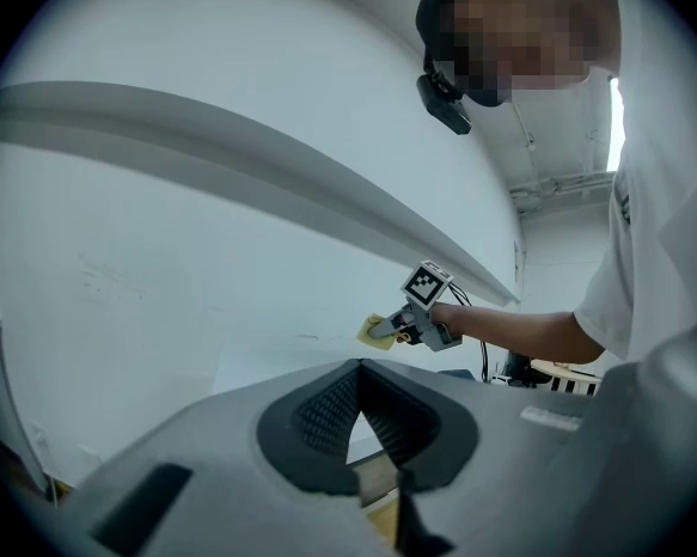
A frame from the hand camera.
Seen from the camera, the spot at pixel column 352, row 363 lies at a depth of 10.2 centimetres.
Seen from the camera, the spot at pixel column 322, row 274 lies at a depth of 60.6 centimetres.
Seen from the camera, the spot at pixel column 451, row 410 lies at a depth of 5.3 centimetres.
